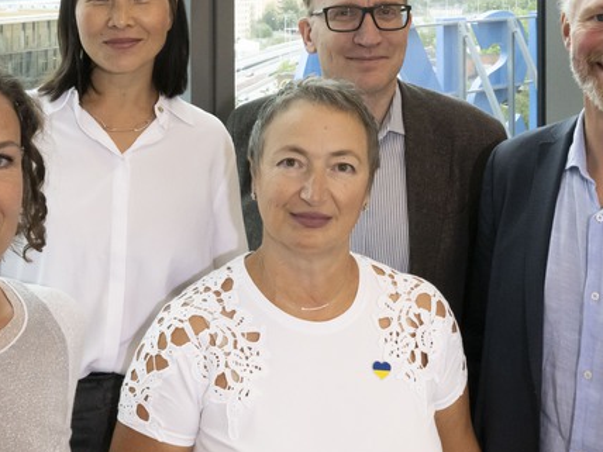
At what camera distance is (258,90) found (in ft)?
10.6

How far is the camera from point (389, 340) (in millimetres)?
2057

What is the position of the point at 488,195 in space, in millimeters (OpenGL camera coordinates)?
(417, 69, -2521)

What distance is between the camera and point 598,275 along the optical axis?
2273 millimetres

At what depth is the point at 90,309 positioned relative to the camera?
7.66 feet

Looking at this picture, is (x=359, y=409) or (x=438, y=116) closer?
(x=359, y=409)

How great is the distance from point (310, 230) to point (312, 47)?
841 mm

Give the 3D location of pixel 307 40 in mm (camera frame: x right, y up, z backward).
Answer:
(15, 451, -2744)

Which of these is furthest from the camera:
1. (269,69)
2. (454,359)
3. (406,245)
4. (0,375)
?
(269,69)

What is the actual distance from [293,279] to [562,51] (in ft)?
9.19

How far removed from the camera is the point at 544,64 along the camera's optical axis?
4.56 m

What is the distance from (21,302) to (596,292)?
1131 millimetres

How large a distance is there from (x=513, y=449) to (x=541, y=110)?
8.26 ft

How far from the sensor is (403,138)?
8.66 ft

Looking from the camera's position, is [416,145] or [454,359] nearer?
[454,359]

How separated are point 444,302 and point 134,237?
0.66 metres

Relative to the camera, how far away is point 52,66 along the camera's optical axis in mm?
2712

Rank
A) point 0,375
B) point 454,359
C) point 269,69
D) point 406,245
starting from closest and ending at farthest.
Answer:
point 0,375
point 454,359
point 406,245
point 269,69

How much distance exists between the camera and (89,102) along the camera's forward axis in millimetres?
2393

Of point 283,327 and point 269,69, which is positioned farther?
point 269,69

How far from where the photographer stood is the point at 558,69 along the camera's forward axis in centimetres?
453

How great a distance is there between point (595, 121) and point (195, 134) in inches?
33.3

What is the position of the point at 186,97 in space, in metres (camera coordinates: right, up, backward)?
(-0.30, 0.33, -2.94)
